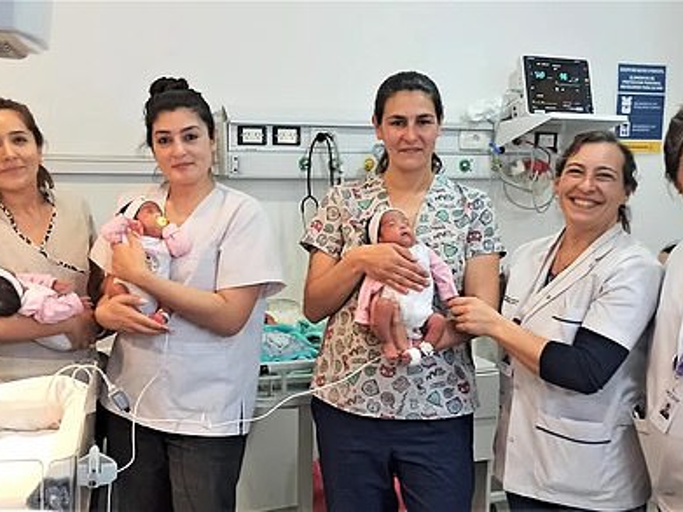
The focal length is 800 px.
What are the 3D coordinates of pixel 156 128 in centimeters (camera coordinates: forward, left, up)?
(166, 39, 27)

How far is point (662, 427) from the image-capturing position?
4.65 feet

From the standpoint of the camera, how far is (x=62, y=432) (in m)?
1.22

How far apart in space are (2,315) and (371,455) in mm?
806

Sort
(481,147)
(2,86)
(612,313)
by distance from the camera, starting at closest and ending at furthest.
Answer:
(612,313) < (2,86) < (481,147)

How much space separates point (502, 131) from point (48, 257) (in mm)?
1807

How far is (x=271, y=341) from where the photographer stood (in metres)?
2.36

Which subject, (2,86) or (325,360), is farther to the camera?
(2,86)

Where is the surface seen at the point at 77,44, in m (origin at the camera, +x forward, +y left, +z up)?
(2.55, 0.85, 0.68)

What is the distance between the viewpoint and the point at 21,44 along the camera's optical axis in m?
0.94

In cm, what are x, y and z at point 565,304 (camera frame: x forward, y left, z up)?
(157, -43, -9)

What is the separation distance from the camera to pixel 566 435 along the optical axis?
1.53 metres

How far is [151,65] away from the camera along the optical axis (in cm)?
263

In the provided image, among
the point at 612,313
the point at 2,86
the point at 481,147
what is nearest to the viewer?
the point at 612,313

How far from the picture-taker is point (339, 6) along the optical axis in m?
2.85

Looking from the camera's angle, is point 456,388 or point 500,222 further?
point 500,222

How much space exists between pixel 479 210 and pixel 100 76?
146 cm

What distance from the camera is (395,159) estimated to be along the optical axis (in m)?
1.71

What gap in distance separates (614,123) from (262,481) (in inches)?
70.8

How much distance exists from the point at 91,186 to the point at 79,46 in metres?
0.45

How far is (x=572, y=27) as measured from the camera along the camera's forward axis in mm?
3147

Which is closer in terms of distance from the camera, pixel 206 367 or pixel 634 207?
pixel 206 367

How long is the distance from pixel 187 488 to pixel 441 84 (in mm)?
1887
